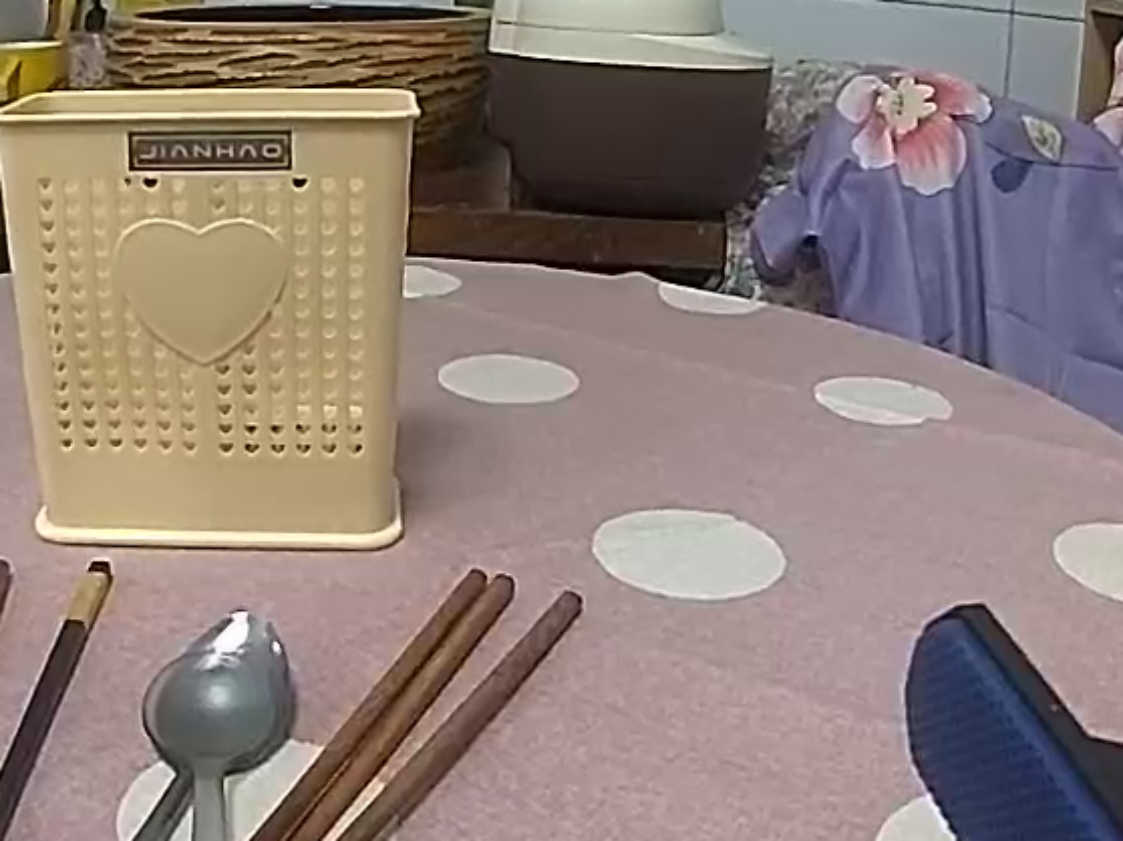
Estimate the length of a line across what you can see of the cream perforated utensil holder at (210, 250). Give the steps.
True size ~ 13.1 cm
Edge pixels: (19, 317), (399, 317)
Size in the image = 399 - 19 = 380 px
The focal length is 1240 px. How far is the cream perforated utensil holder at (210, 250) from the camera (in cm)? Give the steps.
Depth = focal length * true size / size in the image = 1240 * 13.1 / 380 = 42.7 cm
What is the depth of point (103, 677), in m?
0.35
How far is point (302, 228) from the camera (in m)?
0.40
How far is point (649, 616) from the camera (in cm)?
38.8
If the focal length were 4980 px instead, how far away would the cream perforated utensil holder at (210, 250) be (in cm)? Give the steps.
Depth = focal length * true size / size in the image = 4980 * 13.1 / 380 = 171.7 cm
